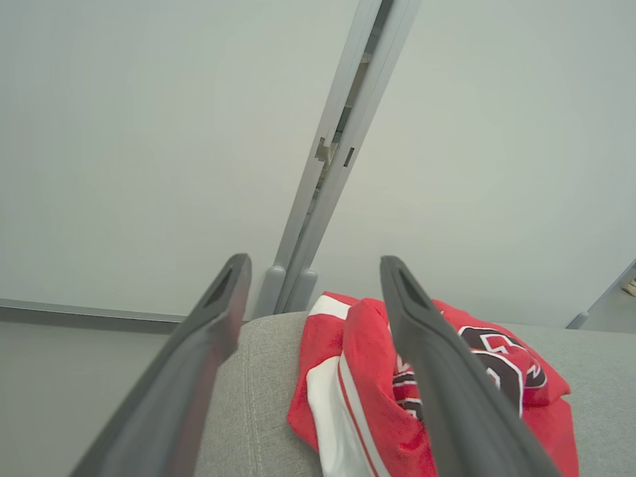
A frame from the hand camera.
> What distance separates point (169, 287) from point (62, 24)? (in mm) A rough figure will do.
414mm.
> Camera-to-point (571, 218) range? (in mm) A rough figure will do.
726mm.
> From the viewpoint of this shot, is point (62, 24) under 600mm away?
Yes.
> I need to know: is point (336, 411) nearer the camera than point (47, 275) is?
Yes.
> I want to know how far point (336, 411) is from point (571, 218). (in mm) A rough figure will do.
775mm.
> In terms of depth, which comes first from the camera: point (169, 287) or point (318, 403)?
Point (318, 403).
